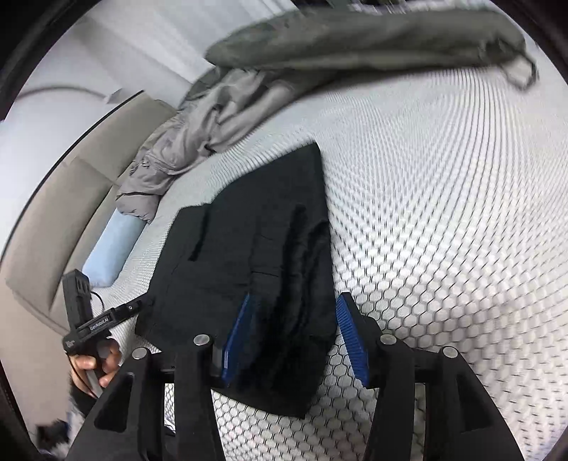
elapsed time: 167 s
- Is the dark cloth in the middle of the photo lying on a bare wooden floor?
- No, it's on a textured light cover
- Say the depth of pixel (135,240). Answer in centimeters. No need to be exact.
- 74 cm or so.
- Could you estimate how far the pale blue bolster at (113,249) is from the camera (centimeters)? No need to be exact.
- 67 cm from the camera.
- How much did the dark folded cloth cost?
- The photo gives no way to tell what the cloth cost.
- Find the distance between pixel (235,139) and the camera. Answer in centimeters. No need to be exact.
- 63 cm or so.
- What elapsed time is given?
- 167 s
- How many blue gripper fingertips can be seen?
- Two
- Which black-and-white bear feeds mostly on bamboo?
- The giant panda
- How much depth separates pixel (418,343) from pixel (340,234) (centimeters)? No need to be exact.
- Around 9 cm, I think.
